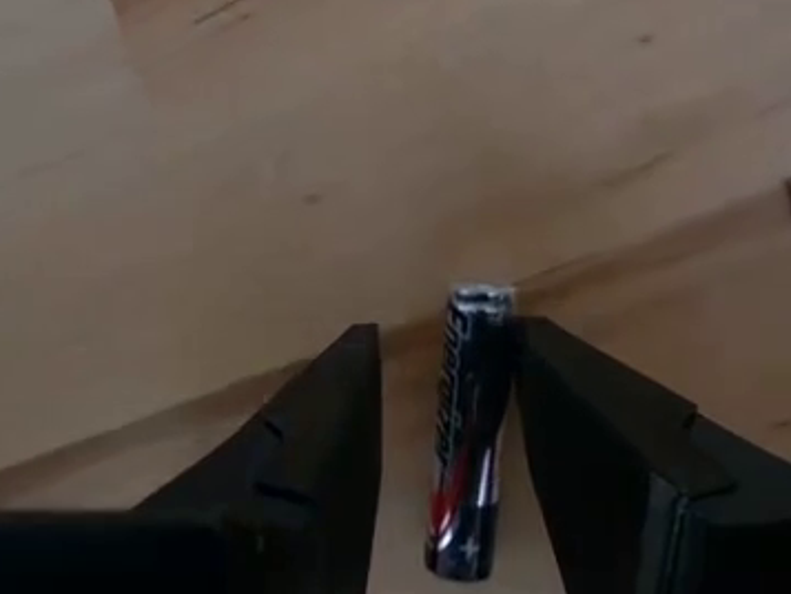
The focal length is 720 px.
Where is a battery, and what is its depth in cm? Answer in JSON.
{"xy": [481, 344], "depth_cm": 10.5}
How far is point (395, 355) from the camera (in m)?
0.11
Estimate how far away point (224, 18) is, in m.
0.12
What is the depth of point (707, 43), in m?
0.10
